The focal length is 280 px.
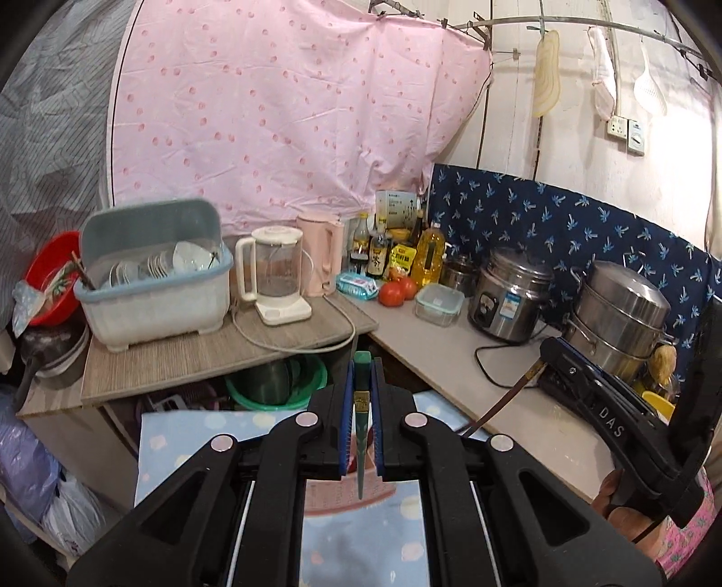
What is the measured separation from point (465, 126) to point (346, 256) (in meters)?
0.866

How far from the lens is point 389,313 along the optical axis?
2.952 ft

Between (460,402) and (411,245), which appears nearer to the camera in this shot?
(460,402)

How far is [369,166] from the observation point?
104.1 centimetres

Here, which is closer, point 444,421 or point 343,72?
point 444,421

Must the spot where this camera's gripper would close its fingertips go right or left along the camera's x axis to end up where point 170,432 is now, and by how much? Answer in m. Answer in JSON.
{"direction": "left", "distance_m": 0.382}

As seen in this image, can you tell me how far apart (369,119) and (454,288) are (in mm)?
749

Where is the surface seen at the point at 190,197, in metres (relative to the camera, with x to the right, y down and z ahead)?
(-0.417, -0.233, 0.554)

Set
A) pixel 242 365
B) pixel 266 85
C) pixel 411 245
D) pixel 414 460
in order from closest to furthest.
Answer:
pixel 414 460
pixel 242 365
pixel 266 85
pixel 411 245

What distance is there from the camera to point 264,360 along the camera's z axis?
59.3 centimetres

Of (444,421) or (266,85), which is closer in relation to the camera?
(444,421)

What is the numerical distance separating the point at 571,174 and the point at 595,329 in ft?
2.261

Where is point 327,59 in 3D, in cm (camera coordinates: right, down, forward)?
(-11.7, -79.3, 69.3)

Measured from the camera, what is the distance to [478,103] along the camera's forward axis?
100.7cm

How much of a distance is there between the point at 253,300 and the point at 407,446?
0.747 metres

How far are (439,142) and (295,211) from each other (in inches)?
28.91

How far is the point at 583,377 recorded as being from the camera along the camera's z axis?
127 millimetres

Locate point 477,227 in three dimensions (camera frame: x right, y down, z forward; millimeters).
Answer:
(504, -285, 1117)

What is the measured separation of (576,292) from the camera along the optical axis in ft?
2.630

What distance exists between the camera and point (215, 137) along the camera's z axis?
0.617m

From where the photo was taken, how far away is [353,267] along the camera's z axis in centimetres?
107.6

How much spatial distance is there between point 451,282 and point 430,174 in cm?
54.7

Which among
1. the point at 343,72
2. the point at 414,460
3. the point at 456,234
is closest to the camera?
the point at 414,460

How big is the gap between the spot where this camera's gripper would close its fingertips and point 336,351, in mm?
808

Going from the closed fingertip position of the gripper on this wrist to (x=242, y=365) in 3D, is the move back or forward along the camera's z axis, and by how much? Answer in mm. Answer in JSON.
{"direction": "forward", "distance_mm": 429}

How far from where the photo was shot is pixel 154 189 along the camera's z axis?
1.893 ft

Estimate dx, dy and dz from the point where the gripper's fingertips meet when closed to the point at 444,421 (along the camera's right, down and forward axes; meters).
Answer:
(0.188, 0.255, 0.433)
